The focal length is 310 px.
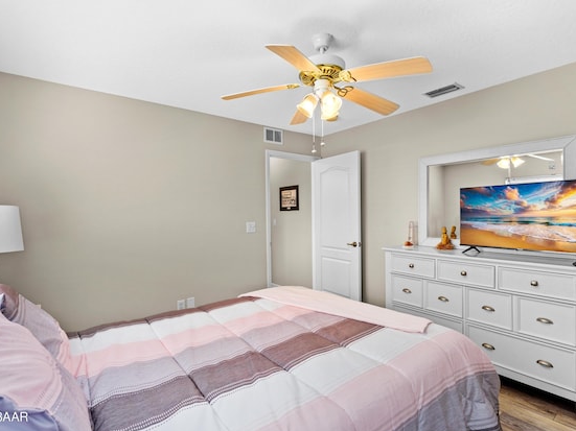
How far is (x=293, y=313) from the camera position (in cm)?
201

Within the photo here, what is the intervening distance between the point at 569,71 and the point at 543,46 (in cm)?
49

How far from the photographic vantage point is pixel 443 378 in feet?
4.64

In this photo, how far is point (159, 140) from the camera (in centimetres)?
309

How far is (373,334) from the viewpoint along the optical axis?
5.45ft

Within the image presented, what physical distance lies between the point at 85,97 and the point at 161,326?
217 cm

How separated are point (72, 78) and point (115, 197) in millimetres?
1031

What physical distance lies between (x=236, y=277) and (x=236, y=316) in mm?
1722

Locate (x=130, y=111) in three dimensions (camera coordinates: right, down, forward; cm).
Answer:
(-151, -100, 291)

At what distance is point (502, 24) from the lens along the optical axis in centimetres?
188

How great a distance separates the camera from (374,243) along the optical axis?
3797 mm

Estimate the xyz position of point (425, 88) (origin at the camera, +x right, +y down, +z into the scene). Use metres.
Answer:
(1.23, -1.14, 2.80)

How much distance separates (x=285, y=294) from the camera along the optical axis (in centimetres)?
234

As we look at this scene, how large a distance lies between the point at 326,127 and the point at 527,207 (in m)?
2.36

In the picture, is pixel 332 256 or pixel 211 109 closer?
pixel 211 109

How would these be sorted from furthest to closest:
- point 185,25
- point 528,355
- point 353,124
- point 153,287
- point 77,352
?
point 353,124 > point 153,287 > point 528,355 > point 185,25 > point 77,352

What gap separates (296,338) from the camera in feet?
5.34

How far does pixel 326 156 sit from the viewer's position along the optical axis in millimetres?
4408

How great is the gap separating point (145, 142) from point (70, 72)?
0.81 metres

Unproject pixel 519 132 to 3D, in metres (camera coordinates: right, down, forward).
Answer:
(1.95, -0.71, 2.69)

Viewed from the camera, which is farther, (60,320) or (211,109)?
(211,109)

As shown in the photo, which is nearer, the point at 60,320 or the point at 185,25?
the point at 185,25

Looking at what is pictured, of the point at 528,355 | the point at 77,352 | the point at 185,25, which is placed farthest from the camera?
the point at 528,355
